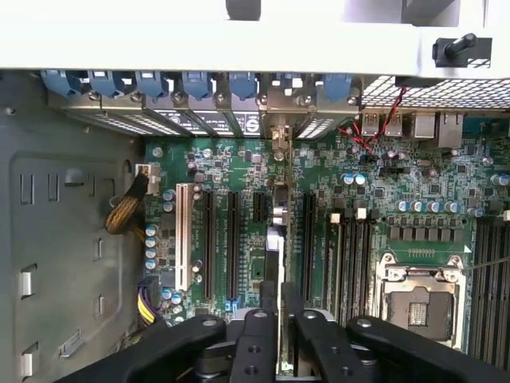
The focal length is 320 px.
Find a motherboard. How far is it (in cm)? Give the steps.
Position in the image: (381, 231)
Opposite edges: (146, 235), (475, 235)
Span in pixels = 475 - 146 = 329 px
Real span ≈ 26.9 cm
Distance = focal length × real span / span in pixels = 320 × 26.9 / 329 = 26.2 cm
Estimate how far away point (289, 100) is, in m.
0.147
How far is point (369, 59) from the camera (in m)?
0.103
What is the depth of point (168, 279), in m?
0.258
